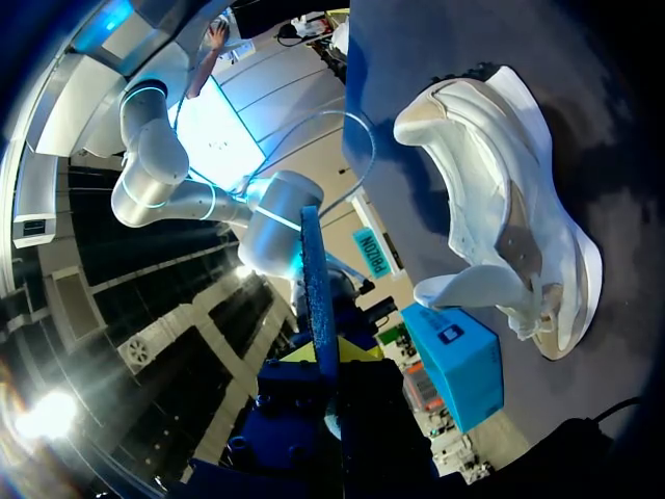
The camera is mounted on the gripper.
### the depth at the shoe seen at (508, 207)?
9 cm from the camera.

### Can you measure pixel (493, 318) to the shoe seen at (508, 207)?
Estimated: 36 cm.

### What distance is there between pixel (210, 126) and pixel (274, 80)?
~103 cm

### So is pixel (274, 80) further from the camera than 100 cm, would you say? (yes/no)
yes

### Distance between pixel (431, 416) and pixel (228, 247) please
They're about 944 cm apart.

### Find the depth of pixel (381, 297).
Approximately 259 cm.

